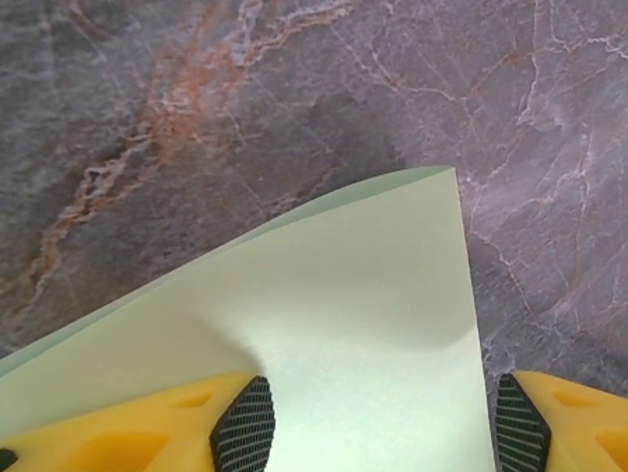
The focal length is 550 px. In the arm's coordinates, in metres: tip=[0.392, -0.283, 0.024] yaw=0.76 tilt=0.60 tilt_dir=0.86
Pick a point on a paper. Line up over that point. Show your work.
Paper: pixel (351, 301)
Going straight down, the gripper lands at: (354, 367)
Error right in the image ≈ 0.000 m
Error up in the image ≈ 0.014 m
Image right, in the arm's axes = (cos(yaw), sin(yaw)) = (cos(0.76), sin(0.76)) = (0.725, 0.689)
Image up, in the arm's axes = (-sin(yaw), cos(yaw)) = (-0.689, 0.725)
Move = error right × image right + error up × image up = 0.000 × (0.725, 0.689) + 0.014 × (-0.689, 0.725) = (-0.010, 0.010) m
Goal = tip + move = (0.392, -0.283) + (-0.010, 0.010) = (0.382, -0.273) m
Length of the move = √((-0.010)² + 0.010²) = 0.014 m
Lined up before the move (within 0.02 m)? 0.014 < 0.02, so yes
